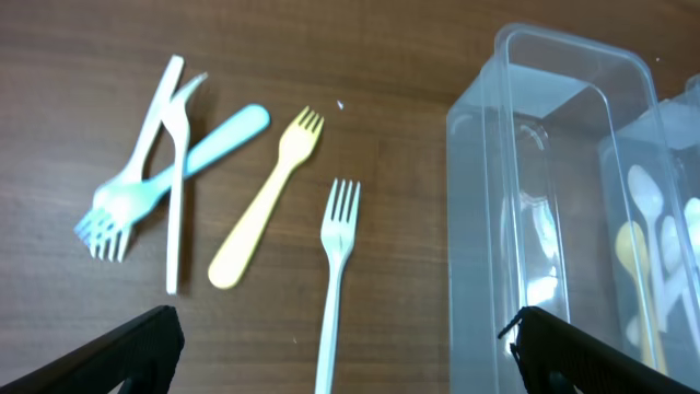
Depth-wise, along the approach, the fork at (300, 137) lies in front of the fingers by 213 mm.
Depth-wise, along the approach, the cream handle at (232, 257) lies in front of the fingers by 140 mm.
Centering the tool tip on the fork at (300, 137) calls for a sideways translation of 41 mm left.
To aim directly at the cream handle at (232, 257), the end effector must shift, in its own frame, down.
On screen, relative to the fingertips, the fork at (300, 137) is higher.
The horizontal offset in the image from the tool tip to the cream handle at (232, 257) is 85 mm left.
